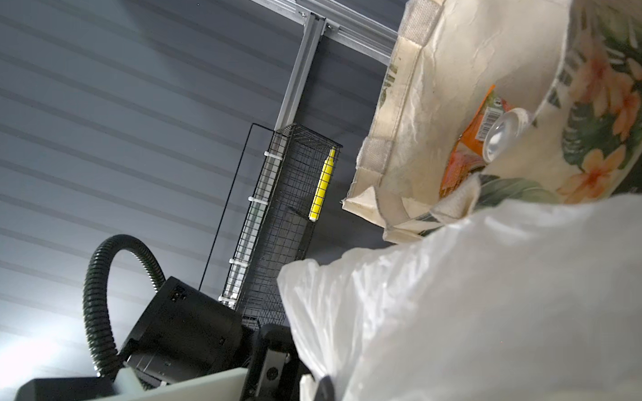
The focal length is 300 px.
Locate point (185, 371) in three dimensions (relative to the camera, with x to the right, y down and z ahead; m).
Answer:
(-0.084, 0.100, 0.188)

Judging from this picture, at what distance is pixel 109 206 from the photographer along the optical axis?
614 millimetres

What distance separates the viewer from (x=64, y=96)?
601 millimetres

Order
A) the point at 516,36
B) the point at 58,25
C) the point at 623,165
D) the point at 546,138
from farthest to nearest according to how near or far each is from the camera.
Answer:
the point at 58,25, the point at 516,36, the point at 623,165, the point at 546,138

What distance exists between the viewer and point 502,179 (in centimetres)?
16.3

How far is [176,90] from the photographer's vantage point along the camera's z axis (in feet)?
2.037

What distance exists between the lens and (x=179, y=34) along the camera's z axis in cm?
61.9

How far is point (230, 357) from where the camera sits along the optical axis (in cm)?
19.6

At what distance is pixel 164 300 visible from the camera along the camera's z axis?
0.634 ft

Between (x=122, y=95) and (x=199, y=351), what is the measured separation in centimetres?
58.2

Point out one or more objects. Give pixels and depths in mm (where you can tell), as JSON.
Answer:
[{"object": "canvas tote", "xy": [462, 50], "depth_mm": 347}, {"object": "film", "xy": [579, 355]}, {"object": "orange packet", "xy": [475, 135]}]

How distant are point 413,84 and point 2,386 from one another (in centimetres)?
88.8

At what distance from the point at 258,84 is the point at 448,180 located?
0.439m

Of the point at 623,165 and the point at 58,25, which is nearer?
the point at 623,165

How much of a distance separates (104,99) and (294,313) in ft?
2.167

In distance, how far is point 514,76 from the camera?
0.345 metres

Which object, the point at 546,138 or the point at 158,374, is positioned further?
the point at 158,374

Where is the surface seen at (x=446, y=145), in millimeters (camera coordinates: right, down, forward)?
(151, -61, 358)
